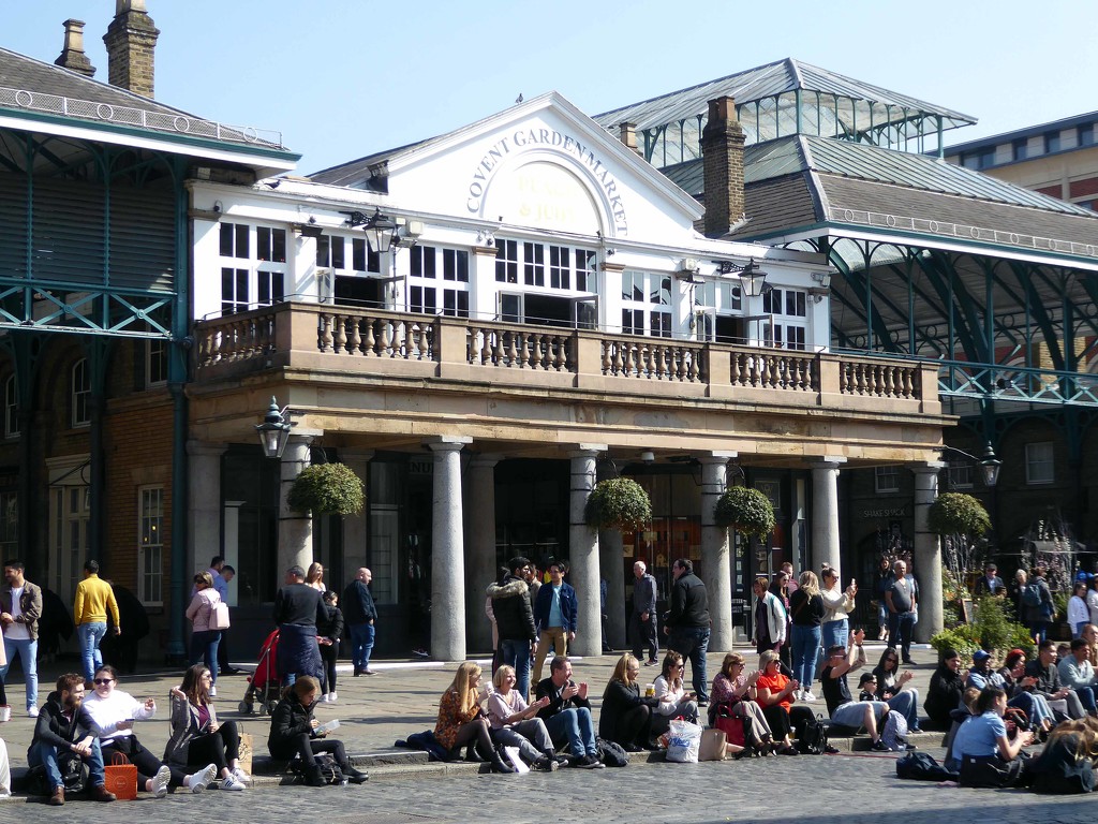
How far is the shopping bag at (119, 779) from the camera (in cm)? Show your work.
Edges: (121, 753), (121, 800)
Real span ≈ 37.3 cm
Apparent span = 800 - 753 = 47 px
Focal length ≈ 1800 px
Distance = focal length * real span / apparent span = 1800 * 37.3 / 47 = 1428.5 cm
